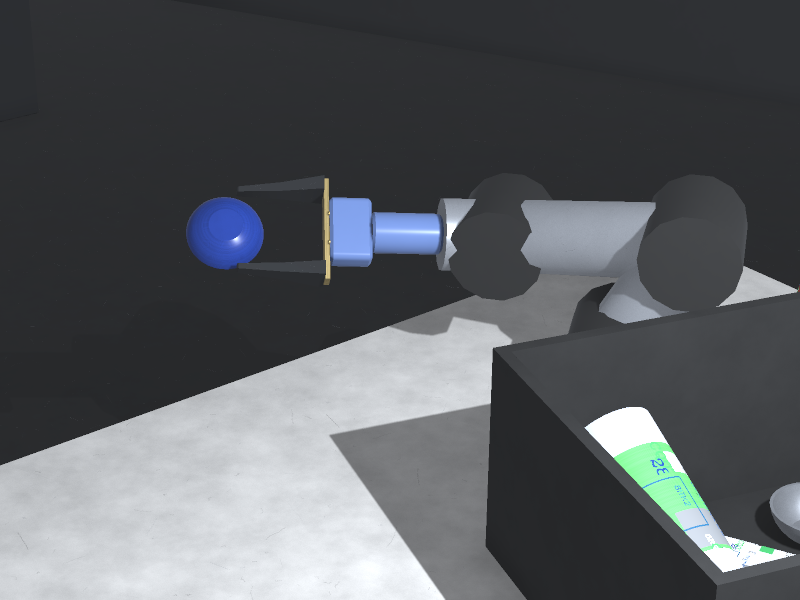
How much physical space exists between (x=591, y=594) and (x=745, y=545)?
262mm

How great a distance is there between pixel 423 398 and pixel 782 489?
0.429 metres

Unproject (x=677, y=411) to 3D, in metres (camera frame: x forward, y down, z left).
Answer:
(1.756, 0.109, -0.272)

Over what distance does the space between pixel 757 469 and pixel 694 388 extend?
5.50 inches

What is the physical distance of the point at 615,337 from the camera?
168.8 centimetres

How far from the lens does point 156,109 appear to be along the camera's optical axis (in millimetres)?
4673

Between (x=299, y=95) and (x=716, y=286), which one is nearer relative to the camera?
(x=716, y=286)

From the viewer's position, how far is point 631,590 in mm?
1462

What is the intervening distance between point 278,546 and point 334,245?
1.180 feet

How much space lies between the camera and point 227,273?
12.443 feet

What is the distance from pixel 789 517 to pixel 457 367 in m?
0.458

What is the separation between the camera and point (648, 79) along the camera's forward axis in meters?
4.911

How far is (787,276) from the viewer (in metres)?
3.805

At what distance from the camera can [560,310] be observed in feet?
7.266

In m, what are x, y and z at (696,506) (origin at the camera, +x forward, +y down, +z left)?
(1.564, 0.180, -0.259)

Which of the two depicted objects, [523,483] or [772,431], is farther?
[772,431]

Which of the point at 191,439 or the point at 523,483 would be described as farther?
the point at 191,439

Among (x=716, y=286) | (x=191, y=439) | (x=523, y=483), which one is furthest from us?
(x=191, y=439)

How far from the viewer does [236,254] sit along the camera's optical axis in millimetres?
1937

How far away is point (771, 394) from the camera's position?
5.884 feet

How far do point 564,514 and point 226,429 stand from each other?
51.1 centimetres

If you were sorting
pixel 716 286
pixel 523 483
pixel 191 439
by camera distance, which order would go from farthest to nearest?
1. pixel 191 439
2. pixel 716 286
3. pixel 523 483

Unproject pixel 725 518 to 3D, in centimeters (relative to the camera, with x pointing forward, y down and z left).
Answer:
(179.6, 21.9, -32.6)
